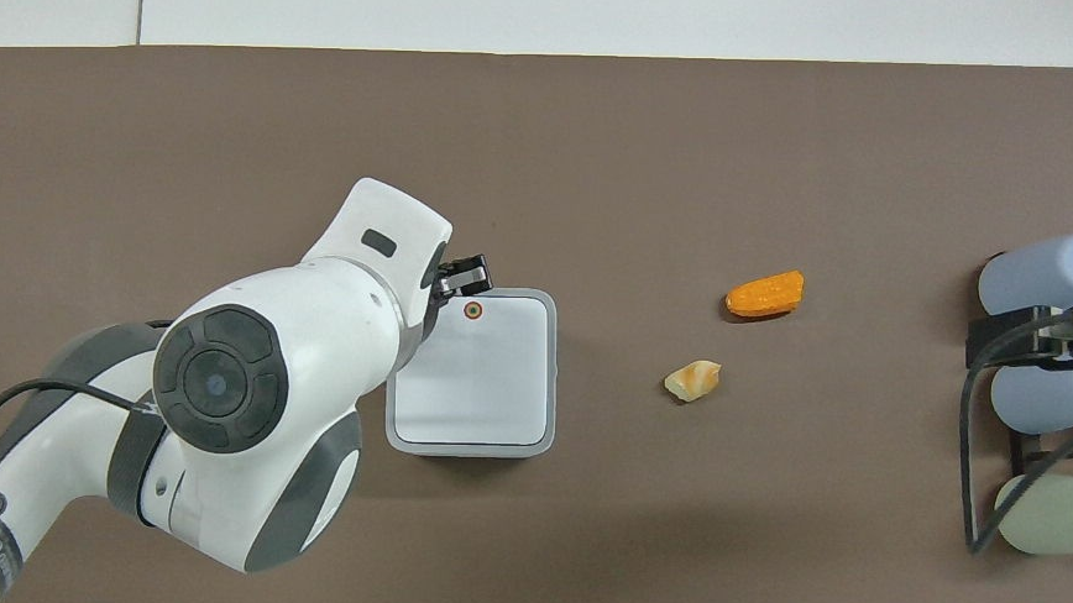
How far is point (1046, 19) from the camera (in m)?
0.942
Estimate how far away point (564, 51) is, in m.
0.934
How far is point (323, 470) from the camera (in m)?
0.464
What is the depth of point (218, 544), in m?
0.468
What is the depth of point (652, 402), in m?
0.884
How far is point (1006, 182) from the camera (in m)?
0.923
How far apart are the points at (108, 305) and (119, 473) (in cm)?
47.9
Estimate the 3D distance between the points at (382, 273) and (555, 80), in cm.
50.7
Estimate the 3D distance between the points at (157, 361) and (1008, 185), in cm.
91.0
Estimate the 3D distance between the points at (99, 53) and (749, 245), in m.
0.736
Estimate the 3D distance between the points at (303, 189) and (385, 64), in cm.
16.6
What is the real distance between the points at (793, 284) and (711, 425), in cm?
16.6
